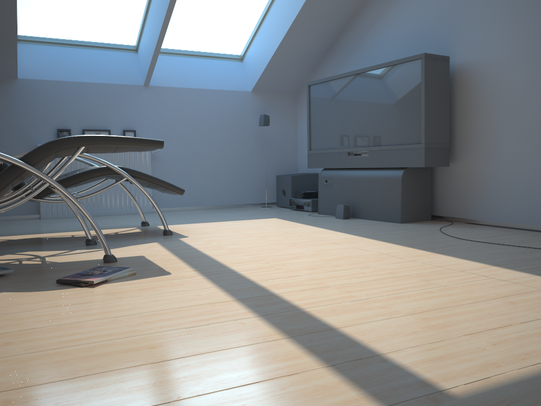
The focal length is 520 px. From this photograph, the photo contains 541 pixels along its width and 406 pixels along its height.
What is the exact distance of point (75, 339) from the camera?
1.59 m

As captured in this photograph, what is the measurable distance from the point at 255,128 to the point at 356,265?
14.2 ft

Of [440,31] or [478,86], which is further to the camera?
[440,31]

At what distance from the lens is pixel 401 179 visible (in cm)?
453

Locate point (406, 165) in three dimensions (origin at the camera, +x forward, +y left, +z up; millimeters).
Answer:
(4510, -1190, 325)

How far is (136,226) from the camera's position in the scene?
4696 mm

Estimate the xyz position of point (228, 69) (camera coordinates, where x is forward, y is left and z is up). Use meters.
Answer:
(6.74, 0.55, 1.74)

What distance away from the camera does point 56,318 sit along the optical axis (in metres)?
1.83

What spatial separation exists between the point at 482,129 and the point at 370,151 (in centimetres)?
103

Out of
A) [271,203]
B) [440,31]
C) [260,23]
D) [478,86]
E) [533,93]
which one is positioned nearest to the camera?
[533,93]

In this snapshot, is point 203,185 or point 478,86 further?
point 203,185

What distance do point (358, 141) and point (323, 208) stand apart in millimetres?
852

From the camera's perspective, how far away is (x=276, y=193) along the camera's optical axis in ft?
22.8

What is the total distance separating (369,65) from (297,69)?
1188 mm

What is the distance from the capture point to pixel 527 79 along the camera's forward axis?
3.88 m

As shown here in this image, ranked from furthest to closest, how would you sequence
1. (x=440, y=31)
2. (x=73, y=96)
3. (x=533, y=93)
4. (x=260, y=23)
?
(x=260, y=23) > (x=73, y=96) > (x=440, y=31) > (x=533, y=93)

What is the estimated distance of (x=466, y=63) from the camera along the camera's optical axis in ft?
14.4

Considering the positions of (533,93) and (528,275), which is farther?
(533,93)

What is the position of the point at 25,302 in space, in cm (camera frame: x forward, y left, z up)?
(206, 96, -39)

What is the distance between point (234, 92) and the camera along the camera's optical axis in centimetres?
660

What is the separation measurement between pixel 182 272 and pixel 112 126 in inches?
151

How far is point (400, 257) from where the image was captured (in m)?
2.89

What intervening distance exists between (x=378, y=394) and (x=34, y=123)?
5.39 m
